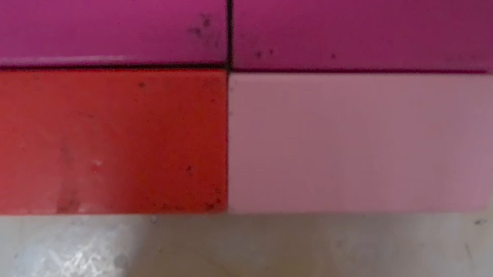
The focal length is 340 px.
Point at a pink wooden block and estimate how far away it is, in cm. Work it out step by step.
Location: (339, 143)
Opposite edges: (368, 74), (368, 211)
Size in pixels = 211 - 74 = 137 px
Actual size ~ 2.9 cm
Distance = focal length * actual size / size in pixels = 340 * 2.9 / 137 = 7.2 cm
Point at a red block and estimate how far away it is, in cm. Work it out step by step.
Location: (57, 141)
Opposite edges: (78, 70), (78, 213)
Size in pixels = 213 - 70 = 143 px
Actual size ~ 2.9 cm
Distance = focal length * actual size / size in pixels = 340 * 2.9 / 143 = 6.9 cm
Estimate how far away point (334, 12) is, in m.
0.067
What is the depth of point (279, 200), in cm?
7.5
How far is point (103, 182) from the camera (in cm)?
7.3
